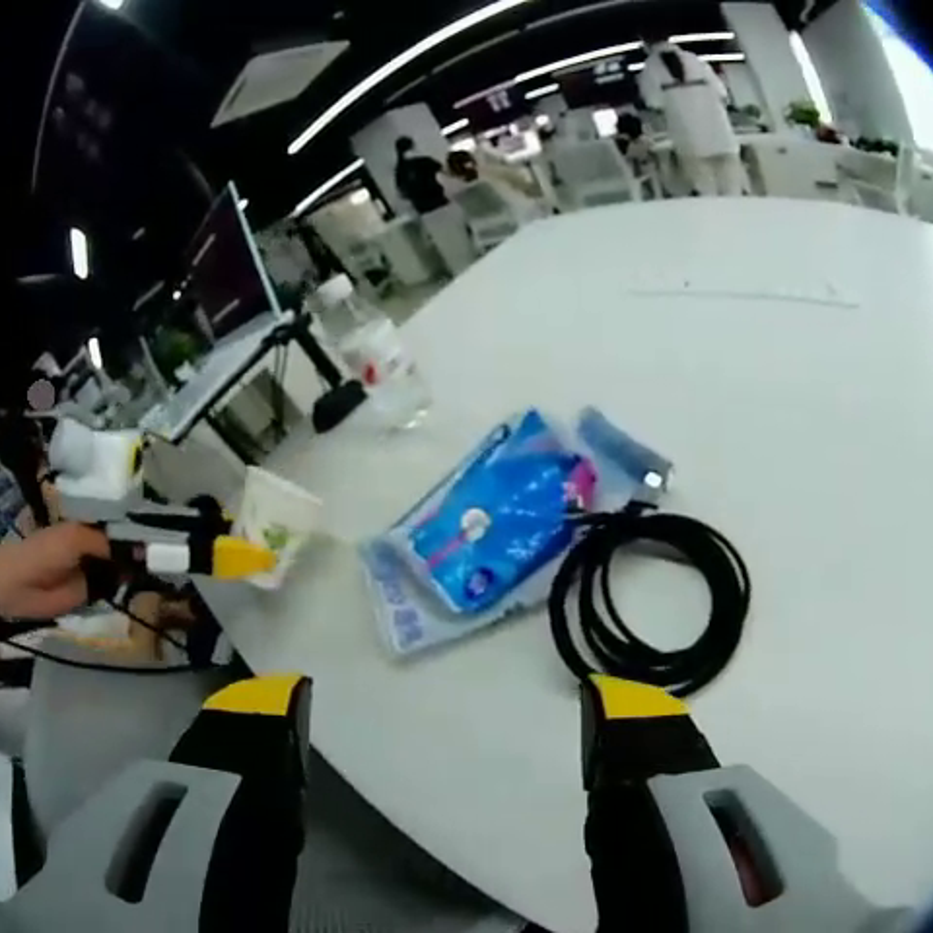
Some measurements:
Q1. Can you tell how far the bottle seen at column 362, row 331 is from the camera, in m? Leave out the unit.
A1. 0.368

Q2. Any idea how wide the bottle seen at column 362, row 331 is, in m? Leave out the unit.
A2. 0.058

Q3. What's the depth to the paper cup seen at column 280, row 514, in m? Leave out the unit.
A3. 0.293

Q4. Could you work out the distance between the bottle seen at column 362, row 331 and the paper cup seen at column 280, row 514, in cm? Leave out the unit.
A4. 19.0

